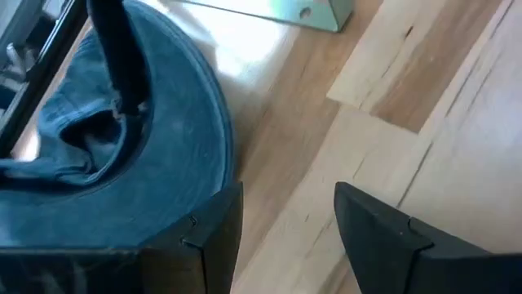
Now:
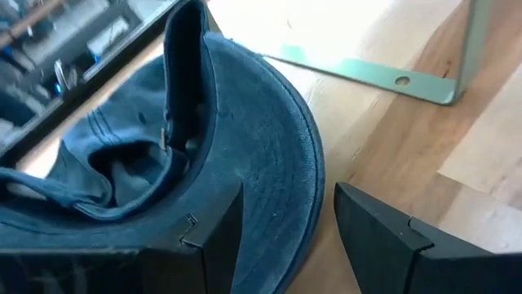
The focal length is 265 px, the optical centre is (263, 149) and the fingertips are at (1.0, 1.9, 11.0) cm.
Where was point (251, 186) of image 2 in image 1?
[188, 135]
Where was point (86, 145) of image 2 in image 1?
[55, 126]
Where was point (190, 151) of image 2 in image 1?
[142, 113]
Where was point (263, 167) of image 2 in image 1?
[192, 119]
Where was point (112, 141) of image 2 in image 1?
[77, 118]
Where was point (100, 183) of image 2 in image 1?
[81, 154]
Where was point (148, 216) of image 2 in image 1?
[119, 173]
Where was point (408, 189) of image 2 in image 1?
[304, 116]
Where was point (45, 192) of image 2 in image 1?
[36, 172]
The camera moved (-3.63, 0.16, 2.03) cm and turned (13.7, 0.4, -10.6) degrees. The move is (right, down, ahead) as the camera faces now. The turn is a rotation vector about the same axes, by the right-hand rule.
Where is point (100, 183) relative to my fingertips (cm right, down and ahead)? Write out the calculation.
Match in image 1: (81, 154)
Lens distortion: small
Without the rotation = (81, 154) rotated by (-13.7, -0.4, 10.6) degrees = (71, 183)
Disparity in x = 71 - 100 = -29 px
Pixels from centre = 71 - 263 = -192 px
Depth = (focal length * move right - pixels from centre * move ahead) / disparity = (265 * (-3.63) - (-192) * 2.03) / (-29) = (-961.95 - (-389.76)) / (-29) = -572.19 / (-29) = 19.7 cm
Right of the camera = (x - centre x) * depth / focal length = (100 - 263) * 19.7 / 265 = -12.1 cm
Down from the camera = (y - centre y) * depth / focal length = (183 - 149) * 19.7 / 265 = 2.5 cm
Offset = (right, down, depth) - fingertips = (-12.1, 2.5, 19.7) - (1.0, 1.9, 11.0) = (-13.1, 0.6, 8.7) cm
Between the fingers? no
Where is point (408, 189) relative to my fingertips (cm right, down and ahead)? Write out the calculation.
Match in image 1: (304, 116)
Lens distortion: small
Without the rotation = (304, 116) rotated by (-13.7, -0.4, 10.6) degrees = (302, 187)
Disparity in x = 302 - 408 = -106 px
Pixels from centre = 302 - 263 = 39 px
Depth = (focal length * move right - pixels from centre * move ahead) / disparity = (265 * (-3.63) - 39 * 2.03) / (-106) = (-961.95 - 79.17) / (-106) = -1041.12 / (-106) = 9.8 cm
Right of the camera = (x - centre x) * depth / focal length = (408 - 263) * 9.8 / 265 = 5.4 cm
Down from the camera = (y - centre y) * depth / focal length = (189 - 149) * 9.8 / 265 = 1.5 cm
Offset = (right, down, depth) - fingertips = (5.4, 1.5, 9.8) - (1.0, 1.9, 11.0) = (4.4, -0.4, -1.2) cm
Between the fingers? maybe
